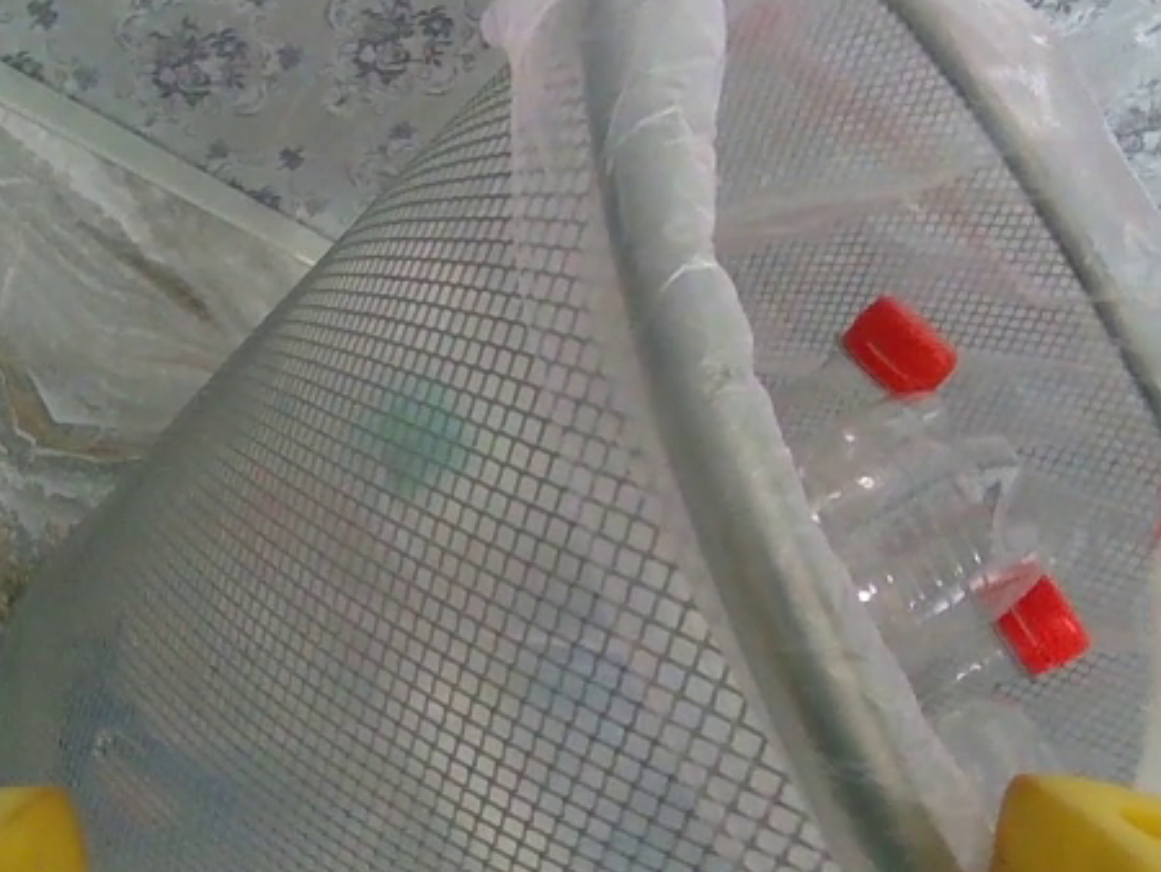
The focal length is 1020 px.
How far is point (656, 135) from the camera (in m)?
0.10
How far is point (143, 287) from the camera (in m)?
0.40
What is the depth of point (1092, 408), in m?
0.29
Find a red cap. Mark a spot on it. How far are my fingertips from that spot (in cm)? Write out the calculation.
Where the fingertips would meet: pixel (530, 839), depth ~ 9.3 cm
Red cap: pixel (1046, 635), depth ~ 26.5 cm
Forward = object depth - fingertip depth = 26.5 - 9.3 = 17.2 cm
Right of the fingertips ~ 13.9 cm
Down from the fingertips ~ 1.2 cm
Distance = sqrt(forward**2 + right**2 + down**2) = sqrt(17.2**2 + 13.9**2 + 1.2**2) = 22.1 cm
